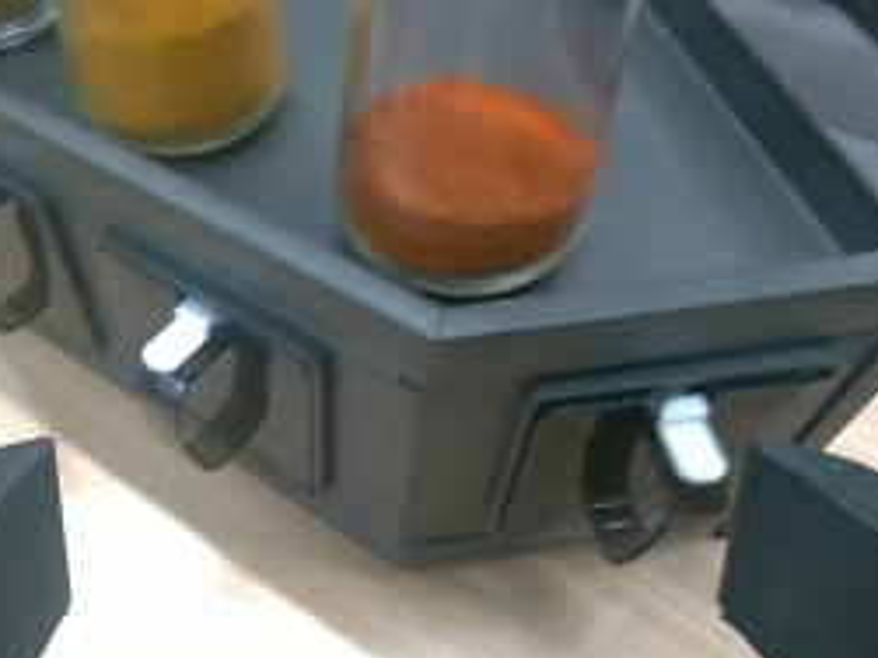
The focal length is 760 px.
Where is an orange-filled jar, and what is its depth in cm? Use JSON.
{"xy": [480, 85], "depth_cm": 15.0}
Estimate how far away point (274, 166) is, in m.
0.22
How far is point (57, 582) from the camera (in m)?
0.10
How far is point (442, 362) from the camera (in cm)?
16.6
